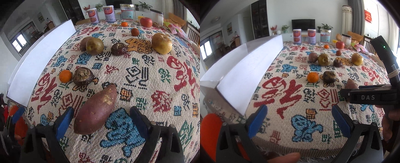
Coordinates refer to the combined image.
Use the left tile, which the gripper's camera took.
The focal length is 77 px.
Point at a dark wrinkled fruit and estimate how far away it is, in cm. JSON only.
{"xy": [83, 76], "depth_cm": 14.2}
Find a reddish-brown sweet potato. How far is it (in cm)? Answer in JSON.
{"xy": [97, 110], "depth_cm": 9.5}
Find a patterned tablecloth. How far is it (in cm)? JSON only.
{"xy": [137, 77], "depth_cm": 13.9}
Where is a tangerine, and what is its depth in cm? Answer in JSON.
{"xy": [65, 76], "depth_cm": 16.0}
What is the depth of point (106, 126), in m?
0.111
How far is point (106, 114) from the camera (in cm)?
9.9
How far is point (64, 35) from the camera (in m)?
0.304
